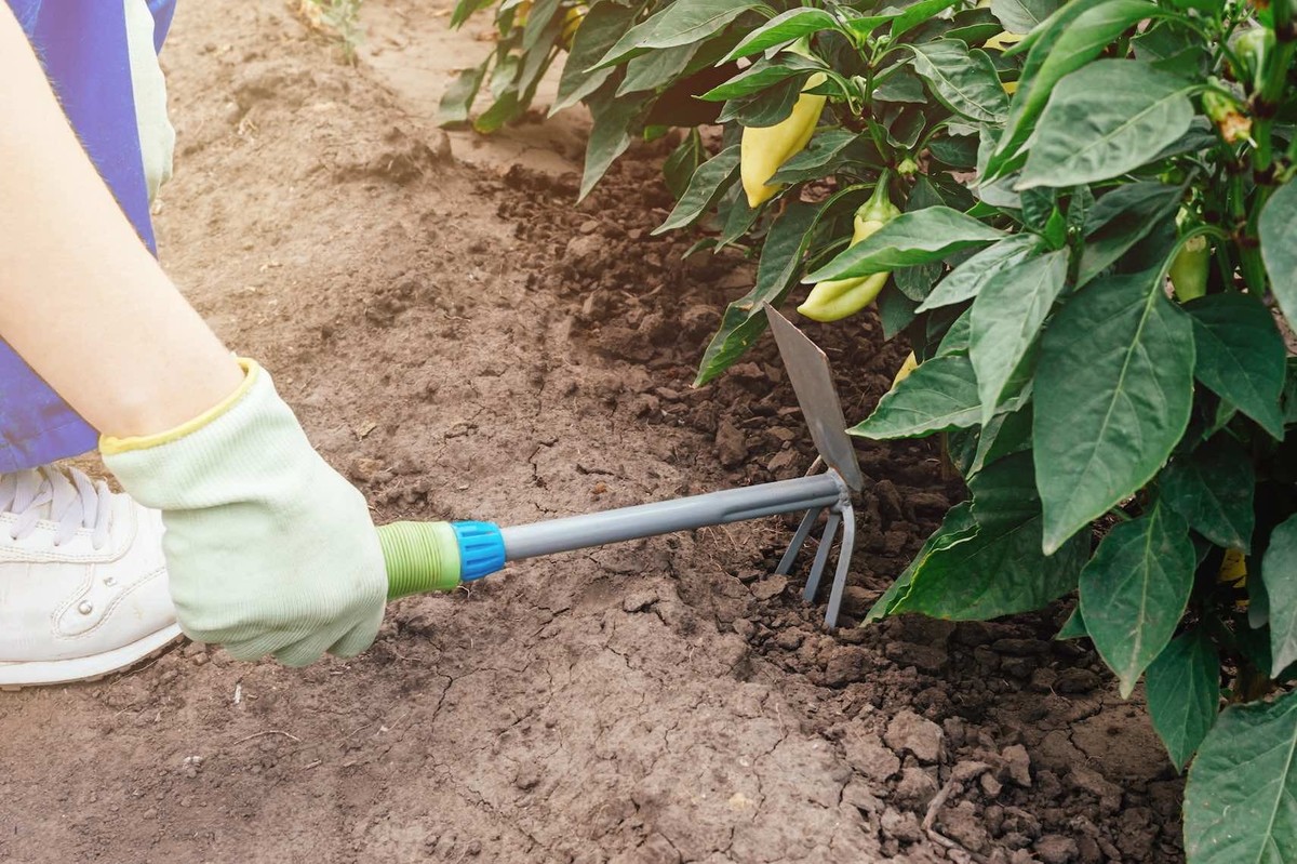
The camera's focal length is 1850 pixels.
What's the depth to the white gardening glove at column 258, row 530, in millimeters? 951
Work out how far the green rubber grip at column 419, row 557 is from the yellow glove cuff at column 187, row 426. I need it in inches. 6.4
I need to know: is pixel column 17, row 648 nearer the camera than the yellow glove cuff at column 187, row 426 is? Nope.
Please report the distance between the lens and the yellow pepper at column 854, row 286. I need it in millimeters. 1069
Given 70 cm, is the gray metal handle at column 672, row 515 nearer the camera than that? Nope.
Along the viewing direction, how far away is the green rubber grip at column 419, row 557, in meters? 1.012
